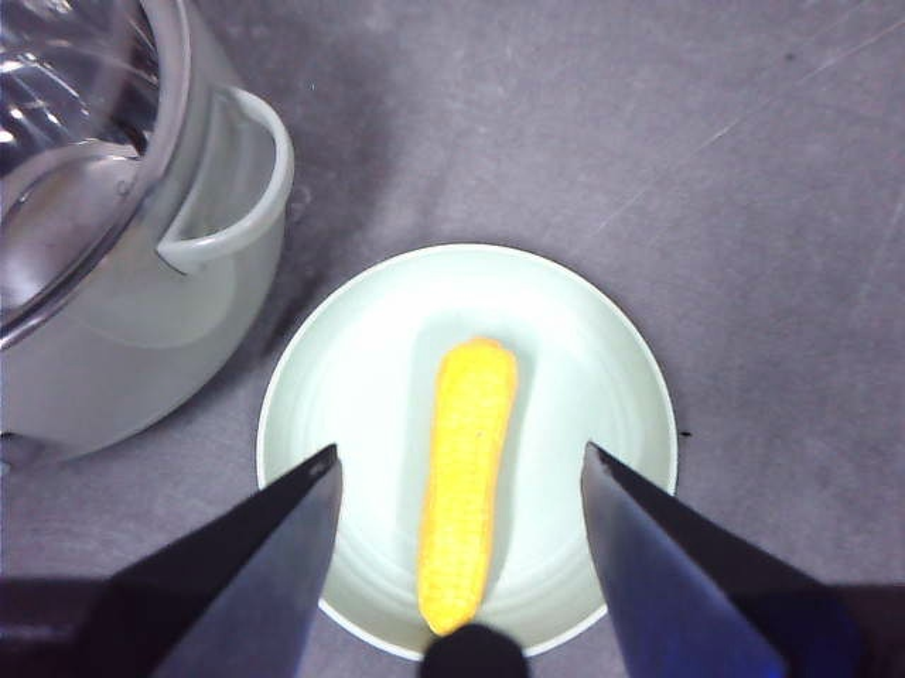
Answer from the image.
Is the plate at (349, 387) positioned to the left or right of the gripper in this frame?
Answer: Going by the photo, left.
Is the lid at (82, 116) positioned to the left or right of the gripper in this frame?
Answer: Going by the photo, left.
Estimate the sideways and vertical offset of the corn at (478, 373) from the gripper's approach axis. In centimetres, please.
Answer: It's 0.6 centimetres right and 5.0 centimetres down.
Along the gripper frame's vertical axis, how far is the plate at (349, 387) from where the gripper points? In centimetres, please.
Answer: It's 7.1 centimetres down in the gripper's frame.
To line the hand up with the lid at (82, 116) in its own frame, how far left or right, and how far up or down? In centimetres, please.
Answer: Move the gripper 19.9 centimetres left and 5.9 centimetres up.
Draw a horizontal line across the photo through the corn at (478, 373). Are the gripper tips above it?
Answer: Nope.
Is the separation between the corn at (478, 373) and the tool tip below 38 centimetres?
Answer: Yep.
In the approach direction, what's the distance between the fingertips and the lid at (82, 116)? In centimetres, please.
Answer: About 24.8 centimetres along the axis.
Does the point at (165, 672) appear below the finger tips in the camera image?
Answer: Yep.
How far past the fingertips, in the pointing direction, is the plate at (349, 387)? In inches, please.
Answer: I'd say 7.6 inches.
